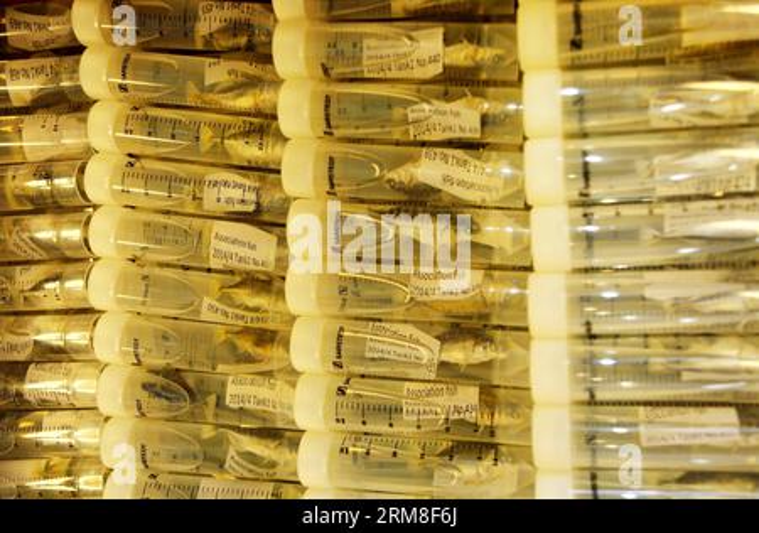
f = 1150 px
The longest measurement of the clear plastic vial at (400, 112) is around 12 centimeters.
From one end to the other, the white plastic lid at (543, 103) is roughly 3 centimeters.
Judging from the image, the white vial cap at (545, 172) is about 3 centimeters long.
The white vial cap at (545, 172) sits 55 centimeters from the camera.
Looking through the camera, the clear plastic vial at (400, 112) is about 58 centimeters away.
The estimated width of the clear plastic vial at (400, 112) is 3 centimeters.
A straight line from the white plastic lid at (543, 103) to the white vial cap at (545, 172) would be 3 centimeters long.
